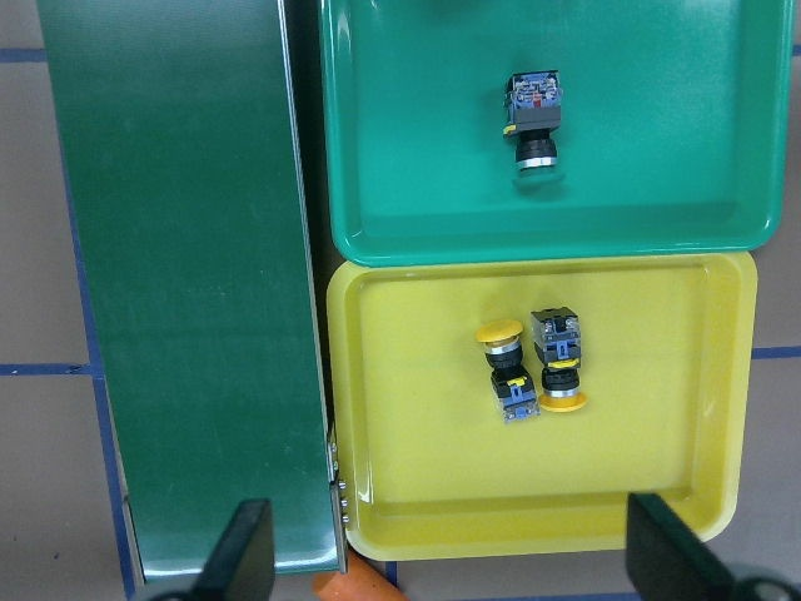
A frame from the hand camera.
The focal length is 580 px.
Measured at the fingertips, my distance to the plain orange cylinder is 39 cm.
